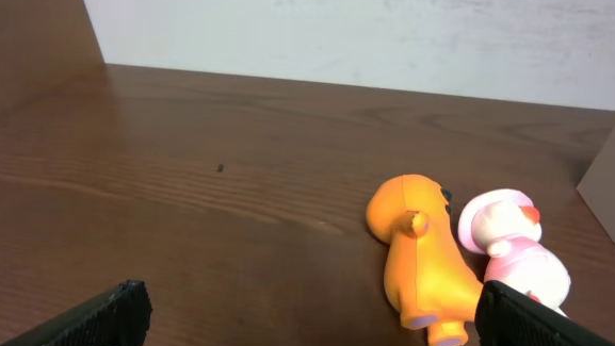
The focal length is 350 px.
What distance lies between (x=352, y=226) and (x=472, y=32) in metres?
0.380

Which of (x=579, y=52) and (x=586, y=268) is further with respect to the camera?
(x=579, y=52)

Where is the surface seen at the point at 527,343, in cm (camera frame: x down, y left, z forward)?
(3.5, -4.5, 6.9)

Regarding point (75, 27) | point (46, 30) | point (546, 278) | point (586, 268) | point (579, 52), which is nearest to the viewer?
point (546, 278)

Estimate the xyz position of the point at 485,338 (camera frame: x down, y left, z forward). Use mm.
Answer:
(42, -45, 87)

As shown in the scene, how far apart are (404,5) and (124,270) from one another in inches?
19.78

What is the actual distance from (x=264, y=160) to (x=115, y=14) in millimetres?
449

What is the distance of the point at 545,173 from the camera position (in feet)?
1.335

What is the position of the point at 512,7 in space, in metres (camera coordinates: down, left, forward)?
(-0.235, -0.291, 0.490)

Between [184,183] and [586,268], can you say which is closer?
[586,268]

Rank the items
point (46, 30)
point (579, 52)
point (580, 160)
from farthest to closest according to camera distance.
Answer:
point (46, 30) > point (579, 52) > point (580, 160)

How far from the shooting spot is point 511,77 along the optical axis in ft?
1.782

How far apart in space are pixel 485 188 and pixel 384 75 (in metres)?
0.280

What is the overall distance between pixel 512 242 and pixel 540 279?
1.30 inches

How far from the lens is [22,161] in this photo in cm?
41.3

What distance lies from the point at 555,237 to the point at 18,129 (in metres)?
0.663

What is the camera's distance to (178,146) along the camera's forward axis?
44.4 cm

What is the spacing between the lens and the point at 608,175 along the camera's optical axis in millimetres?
333

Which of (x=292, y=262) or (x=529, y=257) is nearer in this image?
(x=529, y=257)

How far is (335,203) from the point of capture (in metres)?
0.358

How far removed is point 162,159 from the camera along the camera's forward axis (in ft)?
1.375

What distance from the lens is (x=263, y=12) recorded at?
56.6cm

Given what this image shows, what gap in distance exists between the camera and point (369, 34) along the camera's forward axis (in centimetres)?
55.1
